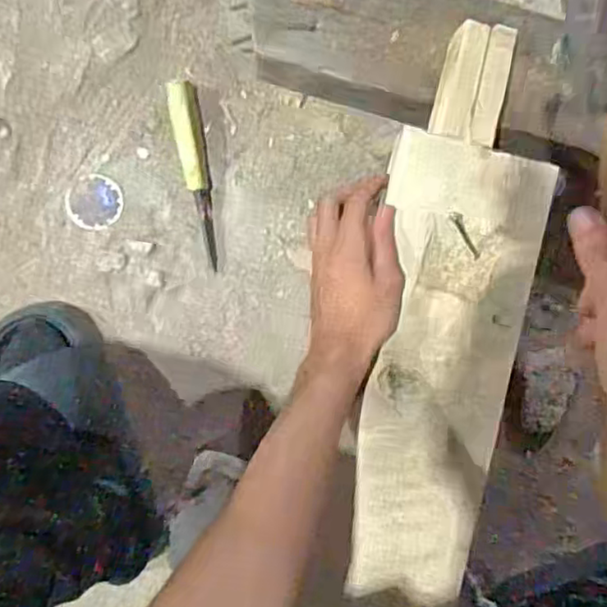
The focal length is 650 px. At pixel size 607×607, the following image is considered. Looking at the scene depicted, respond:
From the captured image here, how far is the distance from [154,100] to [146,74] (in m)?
0.028

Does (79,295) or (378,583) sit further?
(79,295)

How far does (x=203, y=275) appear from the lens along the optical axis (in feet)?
2.171

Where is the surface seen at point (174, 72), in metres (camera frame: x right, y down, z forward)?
(-0.129, -0.232, 0.656)

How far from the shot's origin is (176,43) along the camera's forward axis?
0.656 metres

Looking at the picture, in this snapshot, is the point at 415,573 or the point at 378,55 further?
the point at 378,55

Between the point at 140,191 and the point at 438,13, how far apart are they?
33.5 centimetres

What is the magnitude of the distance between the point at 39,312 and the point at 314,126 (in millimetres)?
324

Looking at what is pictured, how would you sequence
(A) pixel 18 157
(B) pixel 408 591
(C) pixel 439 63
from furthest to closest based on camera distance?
(A) pixel 18 157 > (C) pixel 439 63 > (B) pixel 408 591

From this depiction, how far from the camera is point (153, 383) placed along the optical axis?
0.646 metres

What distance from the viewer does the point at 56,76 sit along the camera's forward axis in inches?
25.48

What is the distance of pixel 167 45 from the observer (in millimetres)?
654

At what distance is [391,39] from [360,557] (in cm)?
45.3

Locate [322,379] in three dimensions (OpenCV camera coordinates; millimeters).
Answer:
(14, 54, 468)

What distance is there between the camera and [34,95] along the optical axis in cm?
64.7

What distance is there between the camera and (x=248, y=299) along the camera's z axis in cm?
66.2

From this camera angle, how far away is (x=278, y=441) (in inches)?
17.03

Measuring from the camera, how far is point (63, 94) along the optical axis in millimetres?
649

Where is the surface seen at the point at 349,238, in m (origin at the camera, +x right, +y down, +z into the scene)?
(0.037, -0.052, 0.519)

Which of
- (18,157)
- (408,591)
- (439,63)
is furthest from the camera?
(18,157)

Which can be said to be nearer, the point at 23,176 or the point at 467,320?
the point at 467,320

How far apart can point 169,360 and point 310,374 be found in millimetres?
223

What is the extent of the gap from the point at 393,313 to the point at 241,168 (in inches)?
9.37
